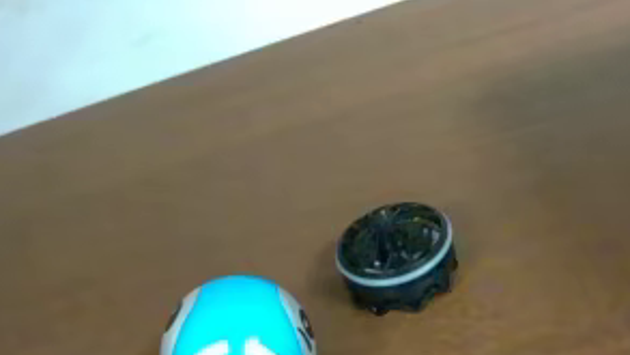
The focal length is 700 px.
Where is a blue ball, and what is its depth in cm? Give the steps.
Location: (237, 353)
Opposite edges: (162, 352), (315, 352)
Span in pixels = 315 - 162 = 153 px
Actual span ≈ 5.7 cm
Depth = focal length * actual span / span in pixels = 700 * 5.7 / 153 = 26.1 cm
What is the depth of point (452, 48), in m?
0.474
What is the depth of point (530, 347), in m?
0.270
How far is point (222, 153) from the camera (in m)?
0.468
